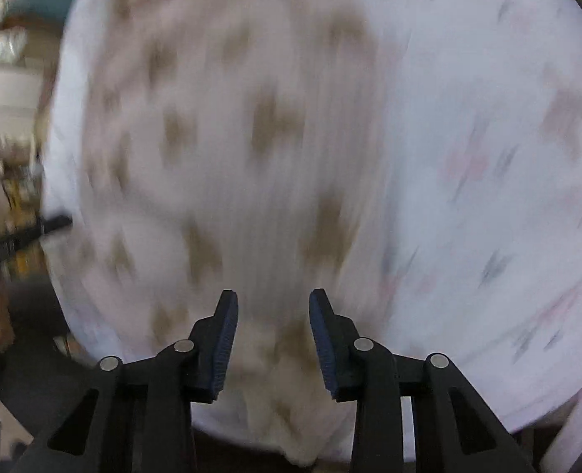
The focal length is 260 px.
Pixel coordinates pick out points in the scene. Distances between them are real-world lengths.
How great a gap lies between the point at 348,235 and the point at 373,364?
0.091 meters

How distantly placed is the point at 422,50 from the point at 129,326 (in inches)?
13.10

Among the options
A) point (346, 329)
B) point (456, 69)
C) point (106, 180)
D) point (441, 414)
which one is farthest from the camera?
point (106, 180)

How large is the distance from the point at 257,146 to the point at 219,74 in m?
0.070

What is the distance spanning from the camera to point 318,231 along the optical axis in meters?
0.155

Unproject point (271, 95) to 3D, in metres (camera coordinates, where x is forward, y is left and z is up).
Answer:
(0.153, 0.012, 0.094)

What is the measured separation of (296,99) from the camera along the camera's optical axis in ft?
0.489

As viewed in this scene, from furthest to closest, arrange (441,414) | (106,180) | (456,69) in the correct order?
1. (106,180)
2. (456,69)
3. (441,414)

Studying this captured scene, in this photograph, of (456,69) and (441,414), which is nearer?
(441,414)

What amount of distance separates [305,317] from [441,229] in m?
0.100

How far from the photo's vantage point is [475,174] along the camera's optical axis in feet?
0.387

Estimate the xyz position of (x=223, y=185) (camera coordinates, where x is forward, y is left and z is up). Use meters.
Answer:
(0.167, 0.045, 0.034)

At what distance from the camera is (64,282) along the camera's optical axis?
0.237 meters

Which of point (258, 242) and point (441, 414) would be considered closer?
point (441, 414)

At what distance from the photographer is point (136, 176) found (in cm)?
18.8

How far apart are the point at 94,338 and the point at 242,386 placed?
8.09 inches

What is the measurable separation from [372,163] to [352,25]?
104mm

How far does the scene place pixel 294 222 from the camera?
0.158m

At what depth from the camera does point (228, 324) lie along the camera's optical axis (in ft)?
0.321

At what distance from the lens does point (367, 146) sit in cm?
14.2

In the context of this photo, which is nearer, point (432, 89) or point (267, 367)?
point (432, 89)

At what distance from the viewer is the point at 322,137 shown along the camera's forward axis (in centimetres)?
14.8

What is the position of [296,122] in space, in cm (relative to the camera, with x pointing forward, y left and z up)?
(15.1, -0.4, 7.2)
